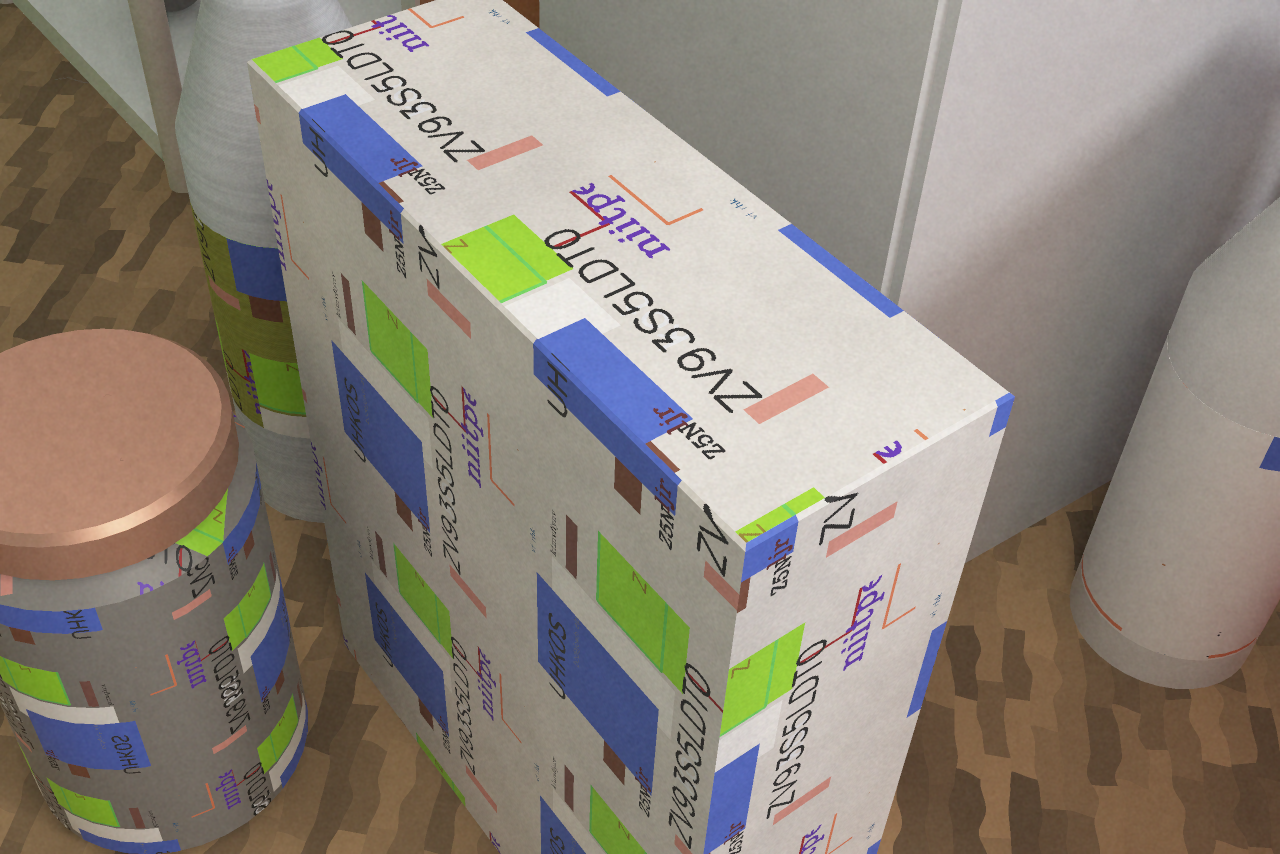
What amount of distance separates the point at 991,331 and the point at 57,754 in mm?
265

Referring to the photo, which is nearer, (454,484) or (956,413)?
(956,413)

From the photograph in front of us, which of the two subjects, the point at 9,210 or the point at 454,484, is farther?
the point at 9,210

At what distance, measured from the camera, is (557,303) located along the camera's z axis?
26.1 centimetres

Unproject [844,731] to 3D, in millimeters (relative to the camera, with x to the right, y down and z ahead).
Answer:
(41, 60, 295)

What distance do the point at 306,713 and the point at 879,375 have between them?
0.793ft

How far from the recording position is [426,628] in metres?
0.38

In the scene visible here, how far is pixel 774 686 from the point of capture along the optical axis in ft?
0.85

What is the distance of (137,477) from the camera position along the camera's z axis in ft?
1.07

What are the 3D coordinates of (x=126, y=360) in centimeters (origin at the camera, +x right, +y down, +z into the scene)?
(-12.2, -1.6, 35.3)

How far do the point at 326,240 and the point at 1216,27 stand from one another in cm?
22.8

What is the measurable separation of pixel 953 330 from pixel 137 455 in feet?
0.68

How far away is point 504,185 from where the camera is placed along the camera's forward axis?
285 mm

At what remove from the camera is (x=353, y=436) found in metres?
0.36

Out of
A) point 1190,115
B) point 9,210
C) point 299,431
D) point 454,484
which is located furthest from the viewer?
point 9,210

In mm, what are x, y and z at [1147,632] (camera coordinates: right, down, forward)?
(152, 62, 446)

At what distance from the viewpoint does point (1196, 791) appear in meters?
0.43

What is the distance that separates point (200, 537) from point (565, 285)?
124 millimetres

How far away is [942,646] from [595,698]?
0.20m

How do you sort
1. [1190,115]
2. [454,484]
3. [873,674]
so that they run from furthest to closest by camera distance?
[1190,115] → [454,484] → [873,674]

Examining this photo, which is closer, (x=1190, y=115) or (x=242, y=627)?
(x=242, y=627)

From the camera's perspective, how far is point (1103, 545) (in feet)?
1.48

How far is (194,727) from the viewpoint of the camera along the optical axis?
1.208 ft
